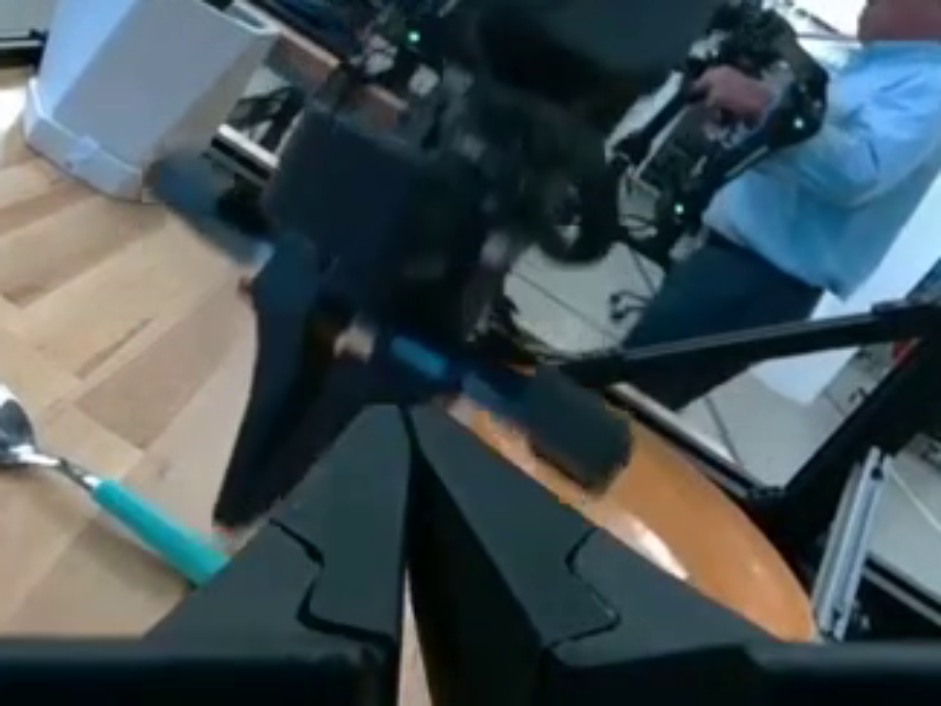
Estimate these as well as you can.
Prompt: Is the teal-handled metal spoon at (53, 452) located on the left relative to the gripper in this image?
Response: Yes

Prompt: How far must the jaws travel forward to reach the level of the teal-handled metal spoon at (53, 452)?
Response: 23.8 cm along the approach axis.

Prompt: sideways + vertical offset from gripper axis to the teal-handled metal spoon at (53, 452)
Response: Go 12.5 cm left and 13.6 cm down.

